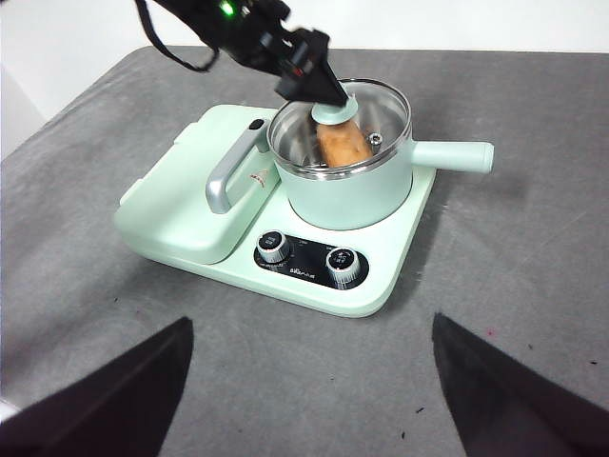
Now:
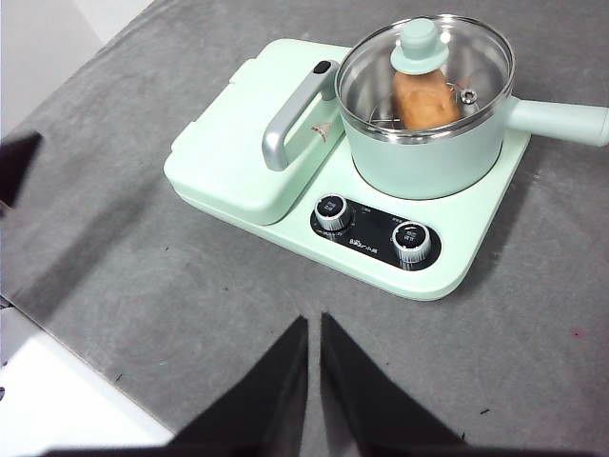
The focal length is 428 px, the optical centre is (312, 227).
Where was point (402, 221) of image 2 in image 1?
[333, 248]
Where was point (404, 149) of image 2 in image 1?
[330, 184]
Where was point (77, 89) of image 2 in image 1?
[23, 160]
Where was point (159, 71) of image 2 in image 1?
[106, 139]
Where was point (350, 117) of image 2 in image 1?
[283, 162]
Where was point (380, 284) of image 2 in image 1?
[319, 305]
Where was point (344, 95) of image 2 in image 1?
[277, 145]
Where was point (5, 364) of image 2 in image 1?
out of view
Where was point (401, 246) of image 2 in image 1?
[334, 268]
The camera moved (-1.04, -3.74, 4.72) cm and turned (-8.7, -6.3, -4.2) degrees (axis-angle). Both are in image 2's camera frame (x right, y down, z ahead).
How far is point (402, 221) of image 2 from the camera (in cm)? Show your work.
Match in image 1: (333, 248)
Lens distortion: small
With the camera's turn undone = (333, 248) rotated by (8.7, 6.3, 4.2) degrees = (382, 186)
Parallax in y = 186 - 221 = -35 px
Pixels from centre = 186 - 227 = -41 px
Depth = (focal length × move down - pixels from centre × move ahead) / parallax = (428 × (-3.74) - (-41) × 4.72) / (-35) = (-1600.72 - (-193.52)) / (-35) = -1407.2 / (-35) = 40.2 cm
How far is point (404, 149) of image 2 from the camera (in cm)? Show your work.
Match in image 1: (330, 184)
Lens distortion: small
With the camera's turn undone = (330, 184) rotated by (8.7, 6.3, 4.2) degrees = (384, 119)
Parallax in y = 119 - 149 = -30 px
Pixels from centre = 119 - 227 = -108 px
Depth = (focal length × move down - pixels from centre × move ahead) / parallax = (428 × (-3.74) - (-108) × 4.72) / (-30) = (-1600.72 - (-509.76)) / (-30) = -1090.96 / (-30) = 36.4 cm
